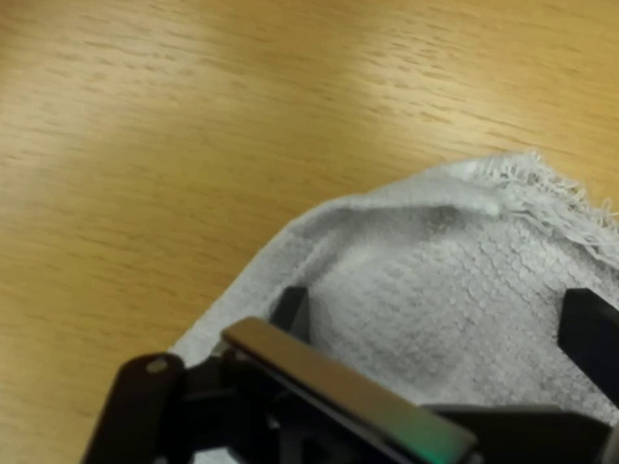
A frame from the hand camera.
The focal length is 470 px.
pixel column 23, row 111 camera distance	0.172 meters
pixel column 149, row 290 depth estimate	0.167 meters
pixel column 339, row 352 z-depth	0.156 meters
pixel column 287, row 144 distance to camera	0.167 meters
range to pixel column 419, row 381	0.154 meters
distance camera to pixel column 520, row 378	0.151 meters
